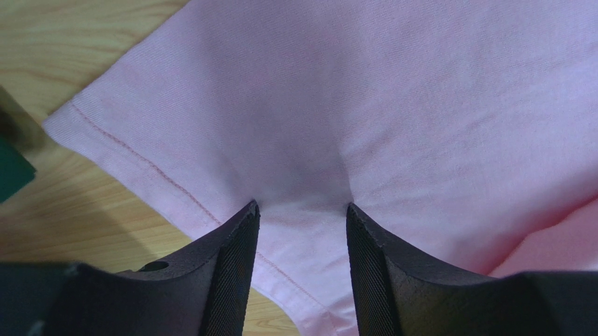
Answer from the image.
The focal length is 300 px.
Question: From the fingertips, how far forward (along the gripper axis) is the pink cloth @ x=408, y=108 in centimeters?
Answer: Around 0.9 centimetres.

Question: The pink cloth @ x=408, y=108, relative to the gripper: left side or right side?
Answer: Right.

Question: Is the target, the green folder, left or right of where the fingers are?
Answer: Left.

